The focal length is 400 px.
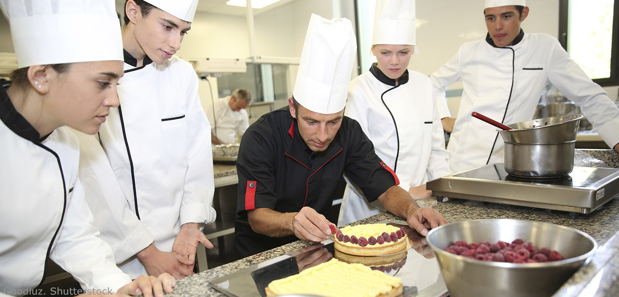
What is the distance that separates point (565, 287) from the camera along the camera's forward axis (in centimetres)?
67

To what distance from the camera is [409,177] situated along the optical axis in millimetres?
2051

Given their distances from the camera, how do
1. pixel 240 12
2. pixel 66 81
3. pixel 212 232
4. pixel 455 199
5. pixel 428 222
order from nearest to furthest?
pixel 66 81 → pixel 428 222 → pixel 455 199 → pixel 212 232 → pixel 240 12

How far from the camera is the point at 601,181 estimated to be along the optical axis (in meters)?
1.33

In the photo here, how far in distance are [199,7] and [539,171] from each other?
482 cm

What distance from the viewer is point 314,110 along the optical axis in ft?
4.79

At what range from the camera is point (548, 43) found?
2275 millimetres

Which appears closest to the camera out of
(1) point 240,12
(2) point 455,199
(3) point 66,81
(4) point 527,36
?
(3) point 66,81

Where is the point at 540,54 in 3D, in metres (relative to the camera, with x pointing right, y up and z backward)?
(1.33, 0.54, -2.30)

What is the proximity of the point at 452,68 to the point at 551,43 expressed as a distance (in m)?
0.56

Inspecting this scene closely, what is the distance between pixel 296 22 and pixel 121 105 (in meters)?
4.37

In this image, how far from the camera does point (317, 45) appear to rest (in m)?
1.49

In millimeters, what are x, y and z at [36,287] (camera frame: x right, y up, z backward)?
(-764, -389, -1116)

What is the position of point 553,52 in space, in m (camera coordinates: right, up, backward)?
(1.39, 0.55, -2.27)

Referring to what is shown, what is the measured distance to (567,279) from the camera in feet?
2.33

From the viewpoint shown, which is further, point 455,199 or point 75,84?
point 455,199

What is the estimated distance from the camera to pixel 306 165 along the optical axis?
165cm

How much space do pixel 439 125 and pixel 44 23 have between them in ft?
5.96

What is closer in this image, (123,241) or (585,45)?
(123,241)

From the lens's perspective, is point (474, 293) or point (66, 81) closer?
point (474, 293)

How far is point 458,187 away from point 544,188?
0.31 m

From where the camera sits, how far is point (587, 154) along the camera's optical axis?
6.89 feet

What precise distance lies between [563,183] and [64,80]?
1541 mm
